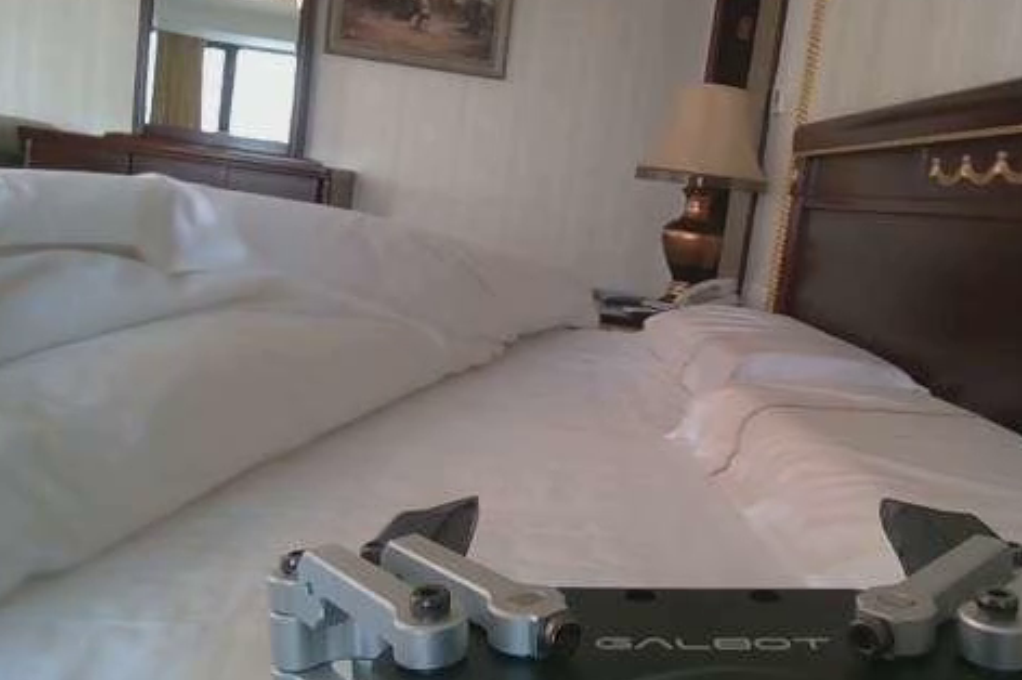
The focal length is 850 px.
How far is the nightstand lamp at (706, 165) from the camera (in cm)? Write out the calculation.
Actual size ≈ 57.0 cm
Edges: (663, 248), (745, 91)
Size in pixels = √((745 − 663)² + (248 − 91)²) = 177 px
Distance = focal length × actual size ÷ size in pixels = 850 × 57.0 ÷ 177 = 273.7 cm
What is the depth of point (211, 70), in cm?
368.2
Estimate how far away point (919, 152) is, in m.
1.655
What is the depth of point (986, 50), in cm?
153.3
